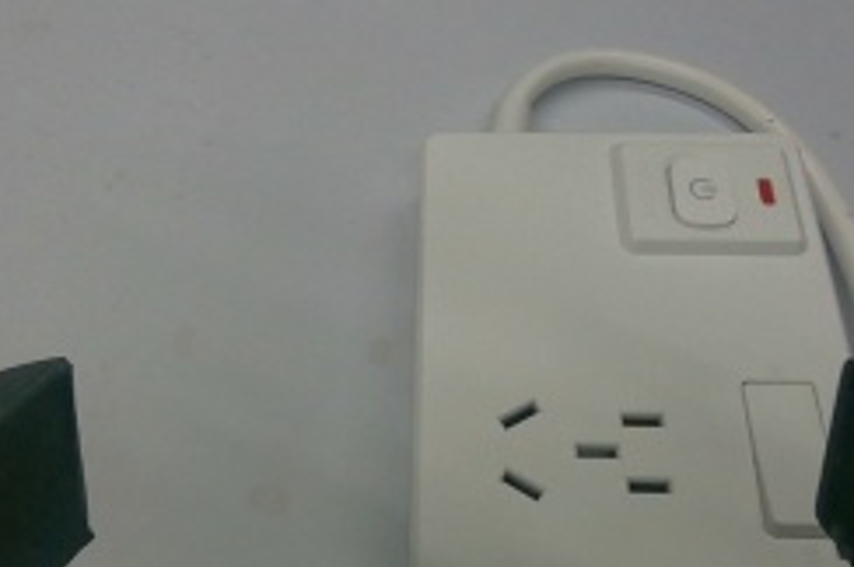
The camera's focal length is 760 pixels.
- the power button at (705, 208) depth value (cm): 16
